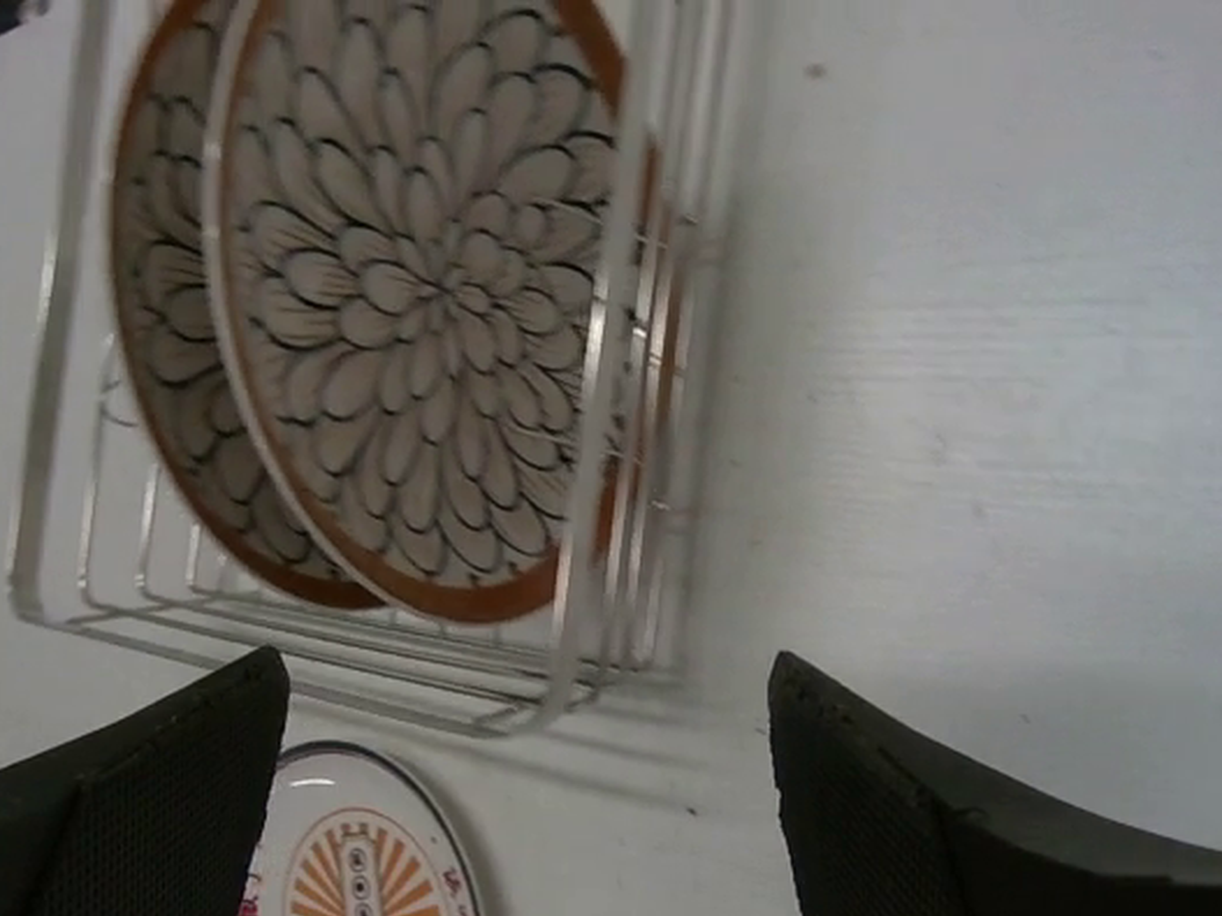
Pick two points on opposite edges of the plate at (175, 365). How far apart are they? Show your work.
Actual size: about 14.3 cm
Opposite edges: (146, 46), (275, 585)
Apparent size = sqrt((275 - 146)^2 + (585 - 46)^2) = 554 px
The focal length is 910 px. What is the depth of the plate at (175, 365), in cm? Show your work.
Depth = focal length * actual size / apparent size = 910 * 14.3 / 554 = 23.5 cm
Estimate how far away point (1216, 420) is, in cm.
26.8
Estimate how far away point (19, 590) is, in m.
0.623
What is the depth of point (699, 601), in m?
0.354
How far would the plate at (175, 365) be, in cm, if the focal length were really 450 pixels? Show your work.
Depth = focal length * actual size / apparent size = 450 * 14.3 / 554 = 11.6 cm
